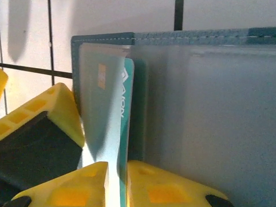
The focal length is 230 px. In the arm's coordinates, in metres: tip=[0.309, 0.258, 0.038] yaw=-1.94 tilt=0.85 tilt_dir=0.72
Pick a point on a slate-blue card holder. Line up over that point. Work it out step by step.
Slate-blue card holder: at (215, 121)
Where the gripper would land: (147, 157)
Gap right in the image ~ 0.031 m
Gap up in the image ~ 0.023 m
Image right, in the arm's axes = (cos(yaw), sin(yaw)) = (cos(-1.94), sin(-1.94)) = (-0.361, -0.933)
Image up, in the arm's axes = (-sin(yaw), cos(yaw)) = (0.933, -0.361)
Move = gap right * image right + gap up * image up = 0.031 * (-0.361, -0.933) + 0.023 * (0.933, -0.361) = (0.010, -0.037) m
Target = tip + move = (0.309, 0.258) + (0.010, -0.037) = (0.319, 0.221) m
Distance to move = sqrt(0.010**2 + (-0.037)**2) = 0.038 m
Lined up before moving (within 0.02 m)? 0.038 >= 0.02, so no
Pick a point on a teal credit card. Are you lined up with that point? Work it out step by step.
Teal credit card: at (111, 98)
Where the gripper would land: (147, 157)
Gap right in the image ~ -0.016 m
Gap up in the image ~ 0.028 m
Image right, in the arm's axes = (cos(yaw), sin(yaw)) = (cos(-1.94), sin(-1.94)) = (-0.361, -0.933)
Image up, in the arm's axes = (-sin(yaw), cos(yaw)) = (0.933, -0.361)
Move = gap right * image right + gap up * image up = -0.016 * (-0.361, -0.933) + 0.028 * (0.933, -0.361) = (0.032, 0.005) m
Target = tip + move = (0.309, 0.258) + (0.032, 0.005) = (0.341, 0.263) m
Distance to move = sqrt(0.032**2 + 0.005**2) = 0.032 m
Lined up (within 0.02 m)? 0.032 >= 0.02, so no
